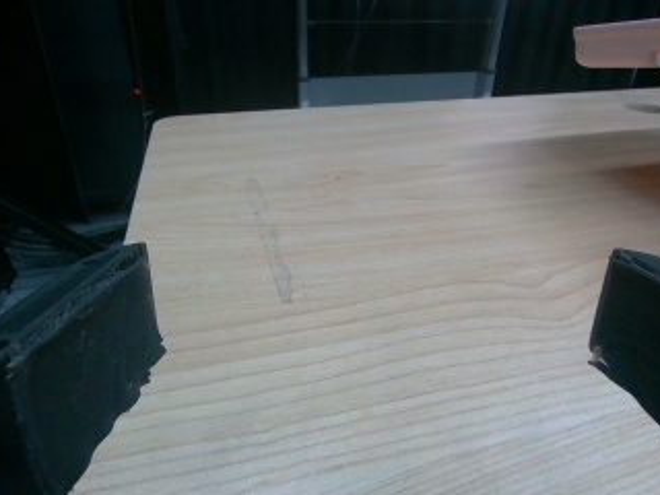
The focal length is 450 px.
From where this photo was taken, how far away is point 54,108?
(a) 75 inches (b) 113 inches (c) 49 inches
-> c
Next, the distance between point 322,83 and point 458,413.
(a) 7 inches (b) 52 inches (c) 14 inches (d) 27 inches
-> b
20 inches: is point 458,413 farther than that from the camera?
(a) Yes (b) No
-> b
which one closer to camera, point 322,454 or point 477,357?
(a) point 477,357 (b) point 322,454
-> b
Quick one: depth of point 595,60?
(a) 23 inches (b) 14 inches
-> b
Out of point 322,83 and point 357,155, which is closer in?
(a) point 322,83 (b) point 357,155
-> b
